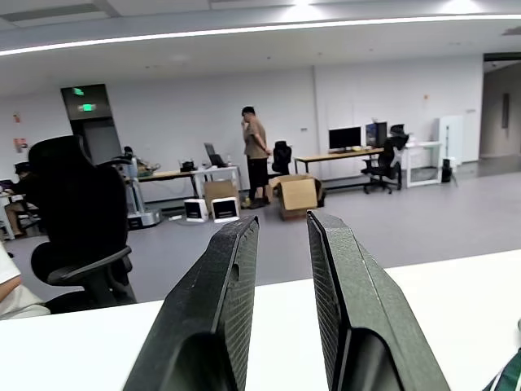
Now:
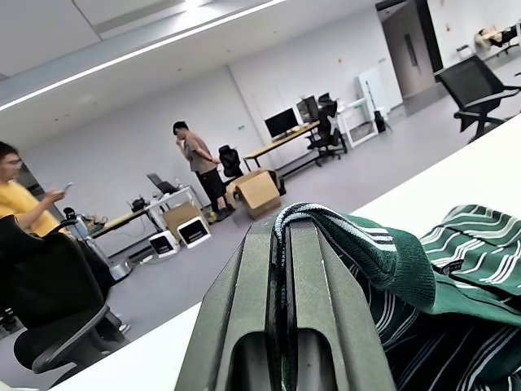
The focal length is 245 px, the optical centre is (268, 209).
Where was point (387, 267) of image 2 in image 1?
out of view
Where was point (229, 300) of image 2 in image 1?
on the gripper
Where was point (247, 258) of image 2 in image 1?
moved
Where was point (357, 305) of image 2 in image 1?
on the gripper
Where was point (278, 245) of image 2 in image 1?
on the gripper
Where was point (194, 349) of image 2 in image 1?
on the gripper
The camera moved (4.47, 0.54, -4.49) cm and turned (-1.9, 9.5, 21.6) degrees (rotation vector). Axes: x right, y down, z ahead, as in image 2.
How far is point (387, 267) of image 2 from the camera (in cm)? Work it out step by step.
In image 1: out of view, so can't triangulate
Estimated depth ~ 10.2 cm
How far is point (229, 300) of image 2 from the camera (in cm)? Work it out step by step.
In image 1: it moves with the camera, so can't triangulate
Estimated depth ~ 6.2 cm
